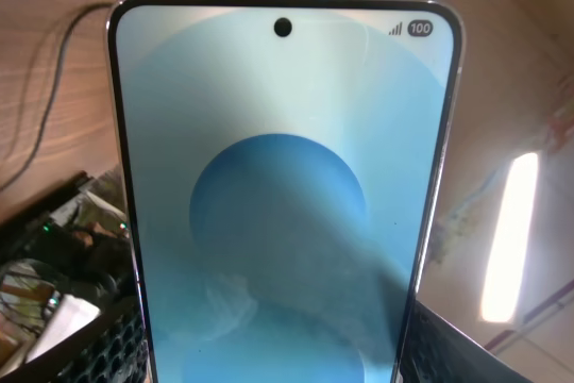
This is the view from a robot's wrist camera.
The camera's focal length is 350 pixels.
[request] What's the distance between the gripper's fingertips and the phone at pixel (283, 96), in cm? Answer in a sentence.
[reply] The distance separating the phone at pixel (283, 96) from the fingertips is 5.9 cm.
